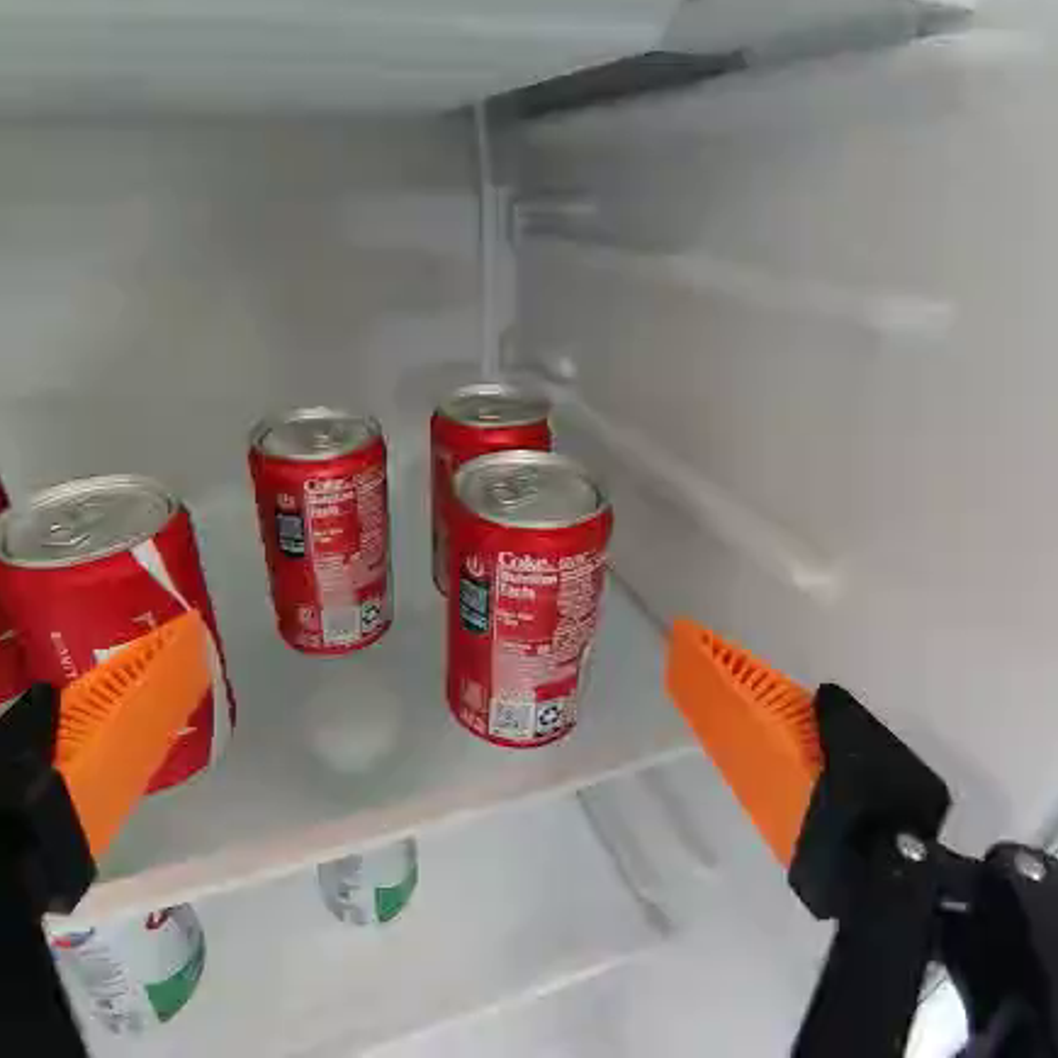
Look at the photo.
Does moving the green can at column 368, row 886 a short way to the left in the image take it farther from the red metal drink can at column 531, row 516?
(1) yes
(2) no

1

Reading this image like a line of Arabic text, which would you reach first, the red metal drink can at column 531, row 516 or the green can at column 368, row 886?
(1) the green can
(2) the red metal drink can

2

